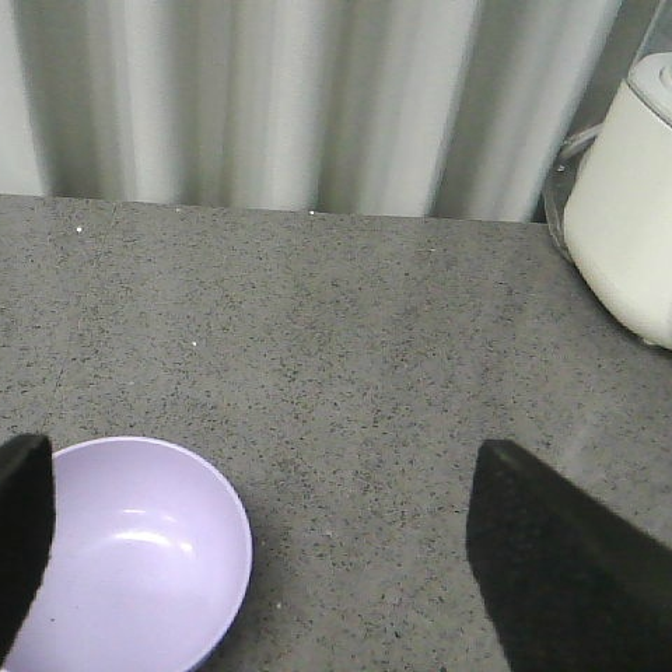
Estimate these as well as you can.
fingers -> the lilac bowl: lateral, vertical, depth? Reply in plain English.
Estimate: 6.2 centimetres left, 19.5 centimetres down and 19.4 centimetres forward.

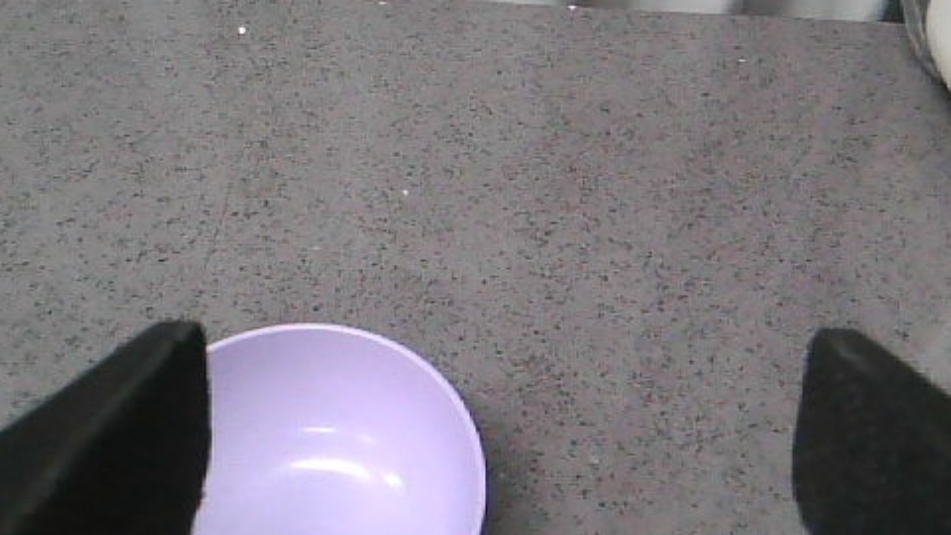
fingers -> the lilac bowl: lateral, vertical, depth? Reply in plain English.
Estimate: 6.2 centimetres left, 19.4 centimetres down and 19.8 centimetres forward.

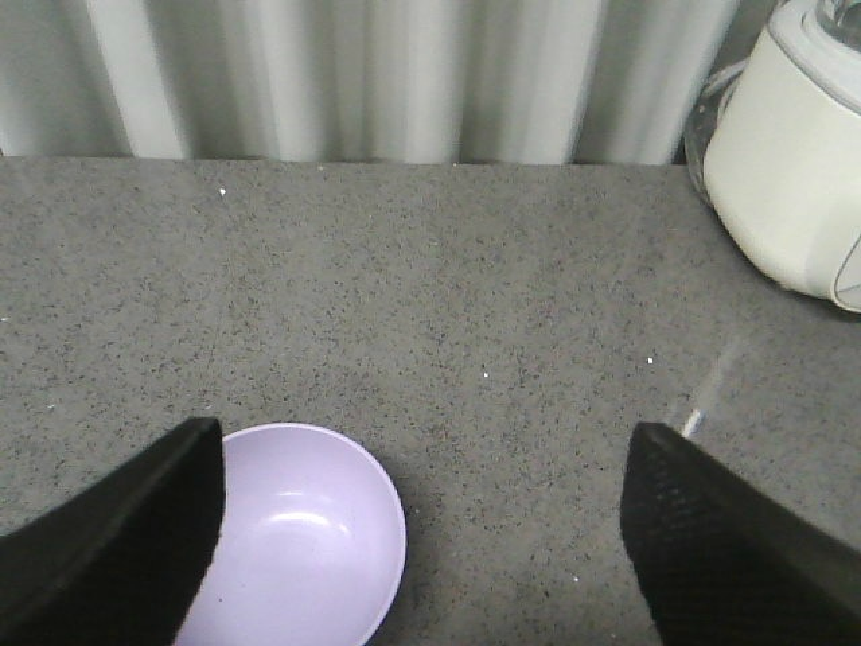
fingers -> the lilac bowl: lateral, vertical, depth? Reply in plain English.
Estimate: 6.6 centimetres left, 20.0 centimetres down and 19.2 centimetres forward.

